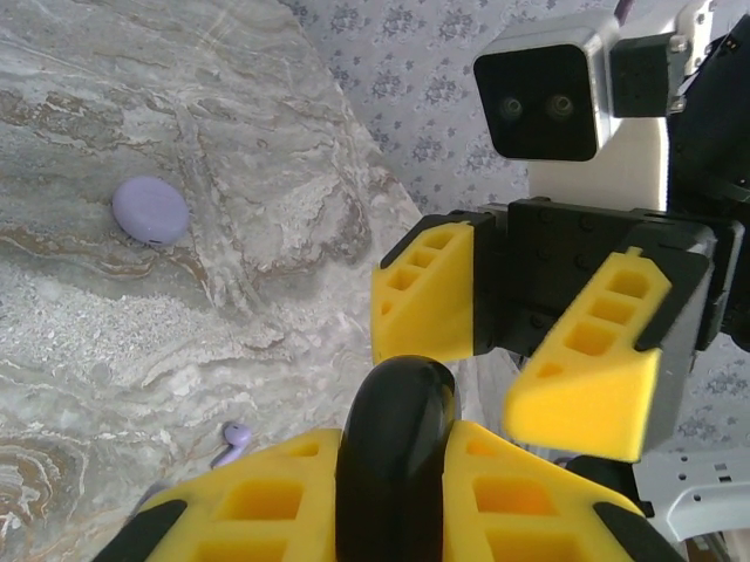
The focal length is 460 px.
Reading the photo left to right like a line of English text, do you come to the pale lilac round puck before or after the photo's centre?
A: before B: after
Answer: A: before
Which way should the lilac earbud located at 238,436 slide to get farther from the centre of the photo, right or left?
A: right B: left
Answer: B: left
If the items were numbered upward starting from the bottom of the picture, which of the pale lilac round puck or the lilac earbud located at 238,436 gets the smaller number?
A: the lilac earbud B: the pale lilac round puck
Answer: A: the lilac earbud
